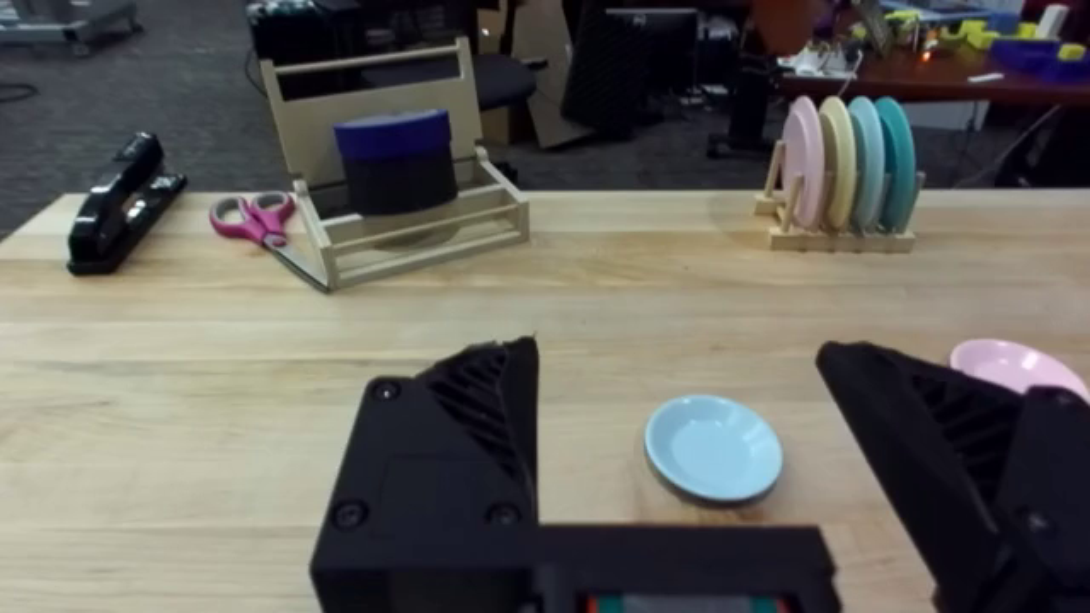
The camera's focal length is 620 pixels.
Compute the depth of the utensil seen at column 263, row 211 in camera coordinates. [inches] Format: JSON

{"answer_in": 24.0}

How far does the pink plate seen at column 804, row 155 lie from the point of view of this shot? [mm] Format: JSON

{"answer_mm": 524}

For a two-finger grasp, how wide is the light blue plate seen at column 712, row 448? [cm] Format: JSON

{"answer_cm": 7.7}

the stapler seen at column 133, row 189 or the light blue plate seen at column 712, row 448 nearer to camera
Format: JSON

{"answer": "light blue plate"}

